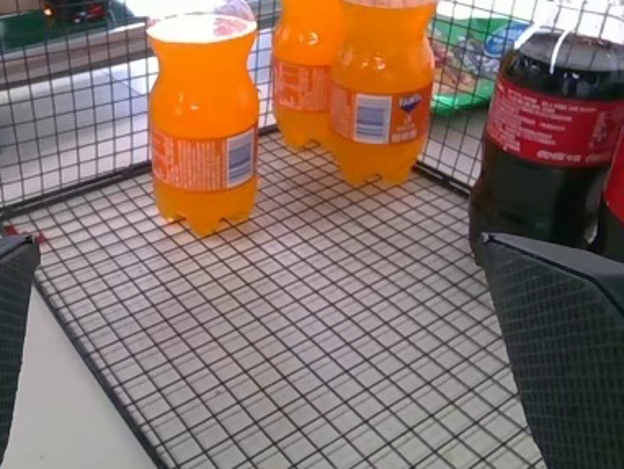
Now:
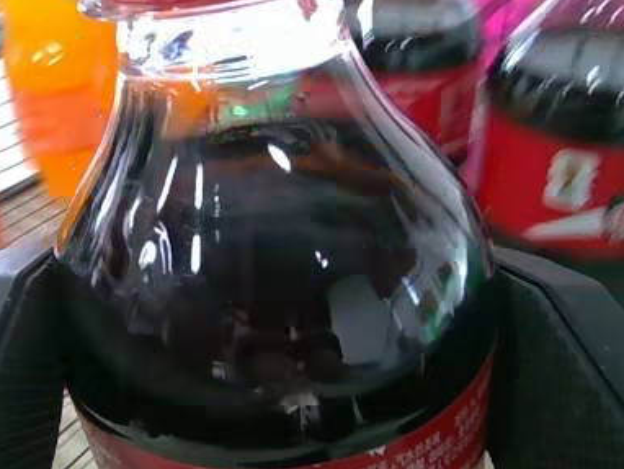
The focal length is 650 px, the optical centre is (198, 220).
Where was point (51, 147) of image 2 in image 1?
[293, 106]
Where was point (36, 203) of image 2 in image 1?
[270, 145]
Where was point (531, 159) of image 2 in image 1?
out of view
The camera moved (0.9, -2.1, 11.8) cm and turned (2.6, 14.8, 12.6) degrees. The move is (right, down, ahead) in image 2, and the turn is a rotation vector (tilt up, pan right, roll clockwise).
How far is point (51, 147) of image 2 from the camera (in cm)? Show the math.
In image 1: (293, 106)
Lens distortion: small
With the camera's turn undone = (293, 106) rotated by (-2.6, -14.8, -12.6) degrees = (102, 137)
Parallax in x = 102 - 51 = 51 px
Pixels from centre = 102 - 198 = -96 px
Depth = (focal length * move right - pixels from centre * move ahead) / parallax = (650 * 0.9 - (-96) * 11.8) / 51 = (585 - (-1132.8)) / 51 = 1717.8 / 51 = 33.7 cm
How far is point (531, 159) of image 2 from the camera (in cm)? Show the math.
In image 1: out of view, so can't triangulate
Depth ≈ 17.3 cm
